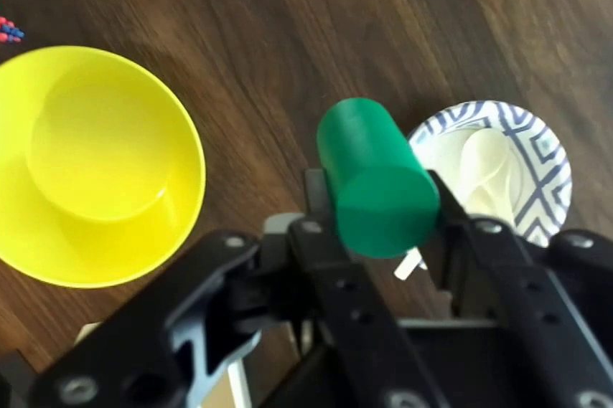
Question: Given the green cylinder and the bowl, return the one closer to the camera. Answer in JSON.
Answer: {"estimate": "green cylinder"}

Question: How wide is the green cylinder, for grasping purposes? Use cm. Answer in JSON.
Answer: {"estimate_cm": 2.5}

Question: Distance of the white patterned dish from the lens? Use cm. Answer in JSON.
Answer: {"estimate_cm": 43.6}

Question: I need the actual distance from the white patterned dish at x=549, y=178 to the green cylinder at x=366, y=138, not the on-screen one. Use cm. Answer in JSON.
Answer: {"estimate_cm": 34.7}

